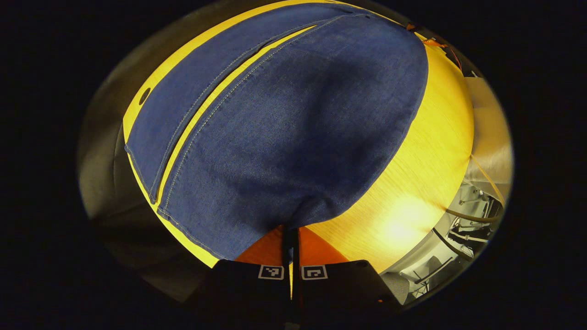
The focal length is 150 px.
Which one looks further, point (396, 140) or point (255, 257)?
point (396, 140)

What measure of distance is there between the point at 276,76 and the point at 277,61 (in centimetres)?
2.6

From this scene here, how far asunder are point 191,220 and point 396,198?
0.773ft

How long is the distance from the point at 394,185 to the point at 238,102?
17.8cm

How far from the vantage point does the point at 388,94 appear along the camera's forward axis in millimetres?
105

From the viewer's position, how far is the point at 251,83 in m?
0.121

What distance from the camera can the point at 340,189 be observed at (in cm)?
12.0

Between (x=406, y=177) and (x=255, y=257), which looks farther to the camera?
(x=406, y=177)

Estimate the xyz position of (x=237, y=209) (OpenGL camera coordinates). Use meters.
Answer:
(-0.056, -0.046, -0.133)

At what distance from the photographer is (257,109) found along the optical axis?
4.84 inches

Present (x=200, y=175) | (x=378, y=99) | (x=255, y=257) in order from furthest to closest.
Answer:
(x=200, y=175), (x=378, y=99), (x=255, y=257)

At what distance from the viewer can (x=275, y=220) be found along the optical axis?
0.418 feet

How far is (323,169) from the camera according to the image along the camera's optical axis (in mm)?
122

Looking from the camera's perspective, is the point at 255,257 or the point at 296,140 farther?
the point at 296,140

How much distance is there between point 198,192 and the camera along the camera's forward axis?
136 mm

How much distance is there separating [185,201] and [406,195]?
0.817 feet

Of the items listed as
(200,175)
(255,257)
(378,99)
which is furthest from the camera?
(200,175)

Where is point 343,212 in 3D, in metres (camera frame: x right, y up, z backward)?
(0.045, -0.046, -0.122)

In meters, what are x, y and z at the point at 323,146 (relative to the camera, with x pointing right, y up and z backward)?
(0.025, 0.021, -0.120)

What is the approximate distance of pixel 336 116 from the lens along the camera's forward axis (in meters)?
0.115

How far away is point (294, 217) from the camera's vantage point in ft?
0.409

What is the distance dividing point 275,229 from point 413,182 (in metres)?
0.146

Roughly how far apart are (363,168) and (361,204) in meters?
0.038
